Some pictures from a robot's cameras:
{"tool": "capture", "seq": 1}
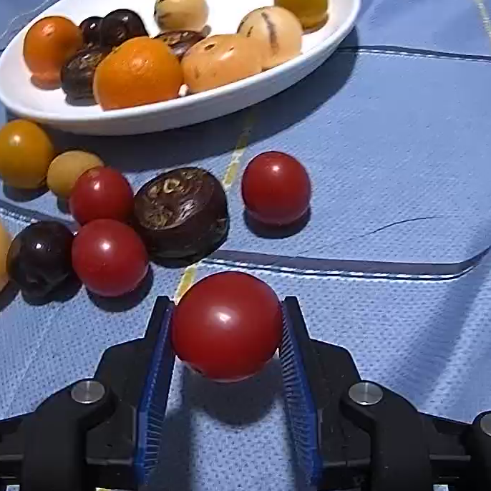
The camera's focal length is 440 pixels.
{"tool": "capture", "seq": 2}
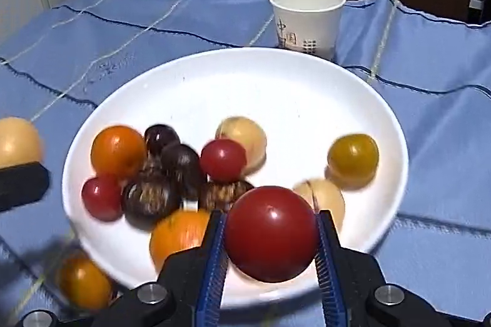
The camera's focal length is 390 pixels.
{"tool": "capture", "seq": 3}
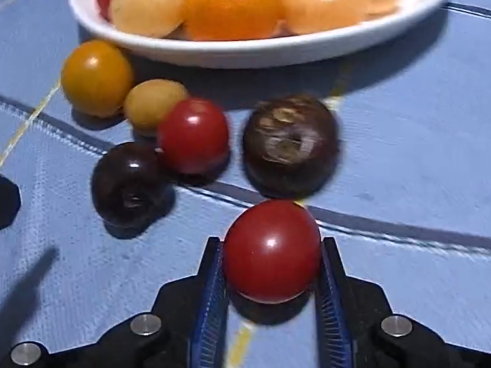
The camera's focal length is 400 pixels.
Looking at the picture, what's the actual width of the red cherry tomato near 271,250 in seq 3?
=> About 2.7 cm.
